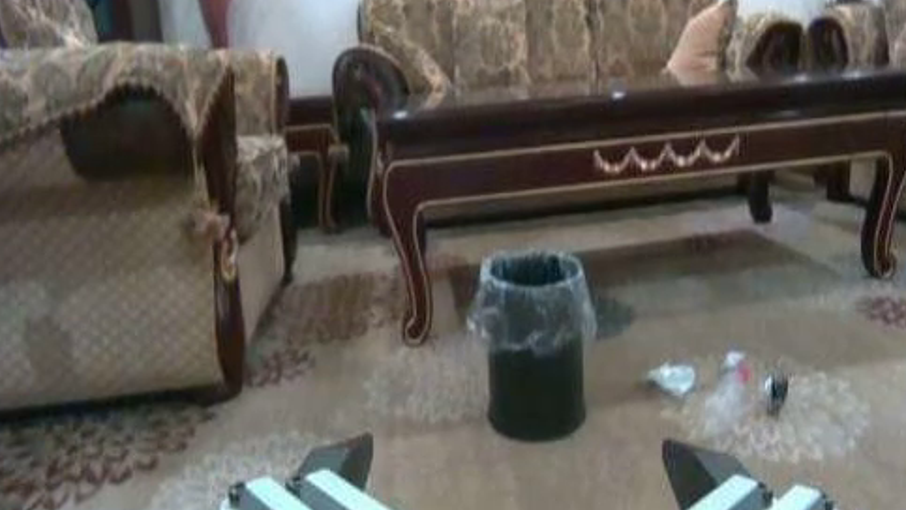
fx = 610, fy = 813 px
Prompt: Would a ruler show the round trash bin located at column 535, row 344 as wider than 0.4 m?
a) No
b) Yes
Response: a

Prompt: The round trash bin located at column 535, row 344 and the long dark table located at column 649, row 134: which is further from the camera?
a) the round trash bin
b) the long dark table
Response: b

